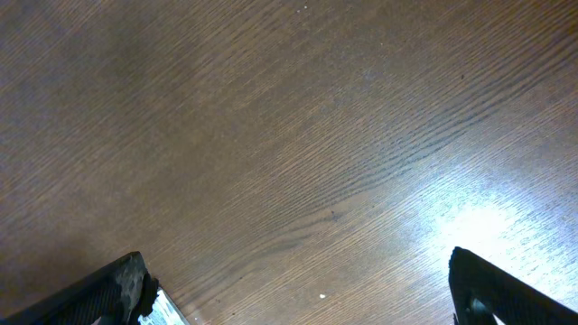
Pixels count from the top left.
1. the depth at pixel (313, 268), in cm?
28.8
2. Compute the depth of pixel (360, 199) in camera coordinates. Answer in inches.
10.8
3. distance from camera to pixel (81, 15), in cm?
25.5
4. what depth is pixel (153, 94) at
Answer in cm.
26.4
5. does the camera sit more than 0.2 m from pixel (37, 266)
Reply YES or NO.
YES
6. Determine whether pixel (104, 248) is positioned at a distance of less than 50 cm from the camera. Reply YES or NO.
YES
